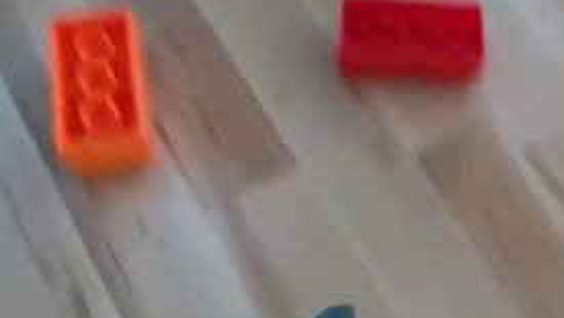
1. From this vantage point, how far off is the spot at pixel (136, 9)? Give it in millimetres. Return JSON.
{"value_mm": 338}
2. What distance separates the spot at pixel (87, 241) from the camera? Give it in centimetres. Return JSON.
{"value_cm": 28.2}
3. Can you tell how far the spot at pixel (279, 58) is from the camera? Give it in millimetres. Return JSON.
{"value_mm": 320}
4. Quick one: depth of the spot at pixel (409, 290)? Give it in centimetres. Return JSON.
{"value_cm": 26.0}
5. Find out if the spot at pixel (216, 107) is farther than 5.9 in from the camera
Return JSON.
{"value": true}
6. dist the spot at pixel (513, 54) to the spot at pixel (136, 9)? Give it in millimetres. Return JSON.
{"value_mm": 178}
